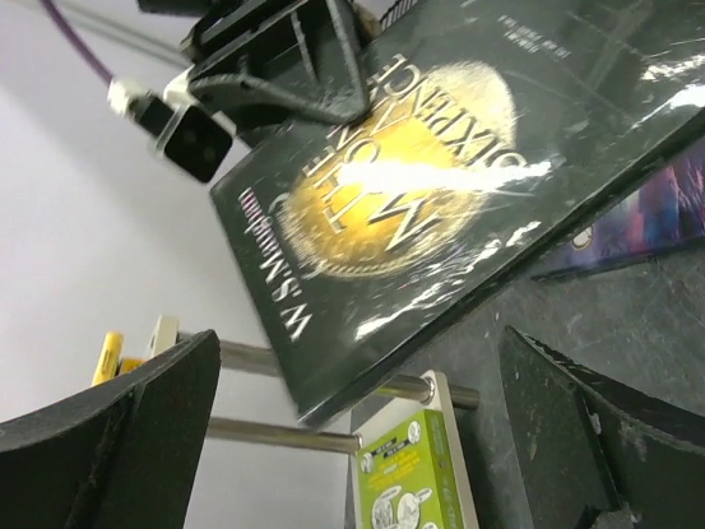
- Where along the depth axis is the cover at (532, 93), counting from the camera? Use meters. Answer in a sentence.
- The cover at (532, 93) appears at a camera distance of 0.185 m.
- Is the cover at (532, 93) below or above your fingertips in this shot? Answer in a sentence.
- In the shot, the cover at (532, 93) is above the fingertips.
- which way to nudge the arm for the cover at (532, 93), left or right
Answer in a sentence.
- The cover at (532, 93) is positioned to the gripper's right.
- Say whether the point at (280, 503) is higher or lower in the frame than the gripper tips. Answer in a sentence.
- In the frame, the point at (280, 503) appears lower than the gripper tips.
